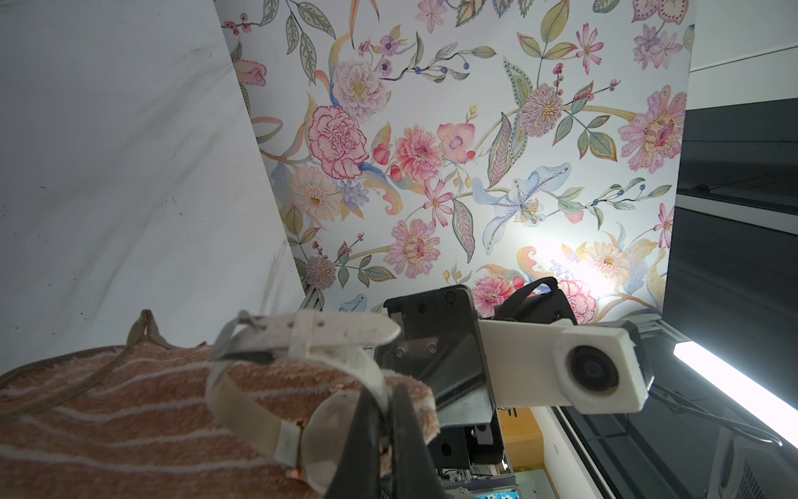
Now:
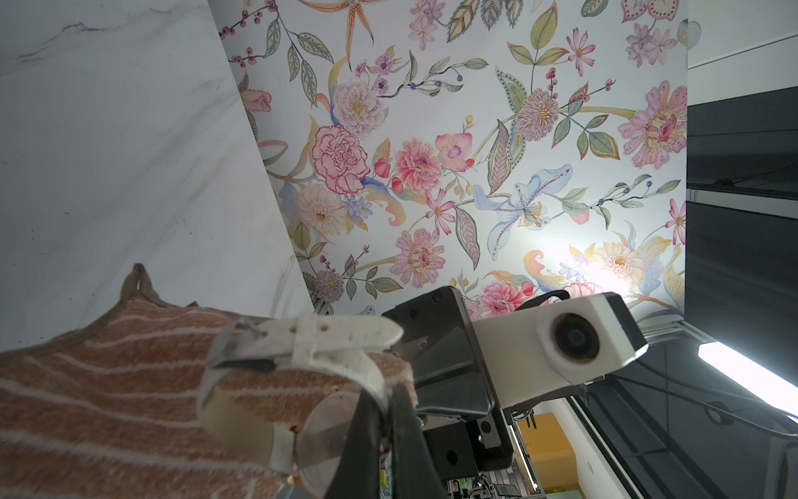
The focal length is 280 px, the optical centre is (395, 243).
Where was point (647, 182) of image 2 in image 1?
[641, 185]
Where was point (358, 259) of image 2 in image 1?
[352, 246]
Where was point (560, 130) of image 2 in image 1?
[563, 127]
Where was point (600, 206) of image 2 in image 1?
[594, 206]
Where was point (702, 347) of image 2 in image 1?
[677, 346]
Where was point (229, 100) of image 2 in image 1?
[221, 70]
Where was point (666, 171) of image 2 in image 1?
[659, 176]
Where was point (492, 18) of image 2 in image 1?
[503, 4]
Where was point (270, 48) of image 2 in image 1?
[267, 16]
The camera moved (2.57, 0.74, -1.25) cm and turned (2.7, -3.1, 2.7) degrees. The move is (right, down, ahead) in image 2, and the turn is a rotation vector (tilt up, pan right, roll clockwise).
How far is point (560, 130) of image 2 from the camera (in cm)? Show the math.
In image 1: (563, 127)
Lens distortion: small
With the camera's turn undone = (563, 127) rotated by (-2.7, 3.1, -2.7) degrees = (575, 130)
Parallax in x = 575 - 560 = 15 px
Pixels from centre = 575 - 395 = 180 px
Depth = (focal length * move right - pixels from centre * move ahead) / parallax = (280 * 2.57 - 180 * (-1.25)) / 15 = (719.6 - (-225)) / 15 = 944.6 / 15 = 63.0 cm
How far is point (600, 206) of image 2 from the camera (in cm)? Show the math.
In image 1: (594, 206)
Lens distortion: small
With the camera's turn undone = (594, 206) rotated by (-2.7, 3.1, -2.7) degrees = (615, 208)
Parallax in x = 615 - 600 = 15 px
Pixels from centre = 615 - 395 = 220 px
Depth = (focal length * move right - pixels from centre * move ahead) / parallax = (280 * 2.57 - 220 * (-1.25)) / 15 = (719.6 - (-275)) / 15 = 994.6 / 15 = 66.3 cm
